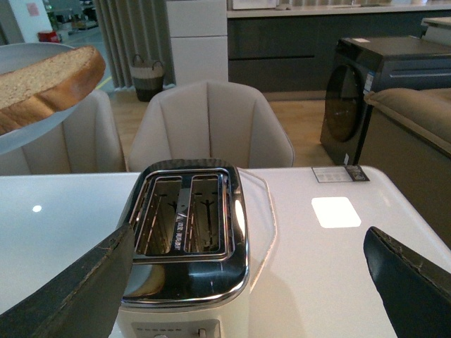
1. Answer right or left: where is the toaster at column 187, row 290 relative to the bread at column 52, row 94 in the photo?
right
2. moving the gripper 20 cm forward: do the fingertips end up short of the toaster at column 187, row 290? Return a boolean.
false
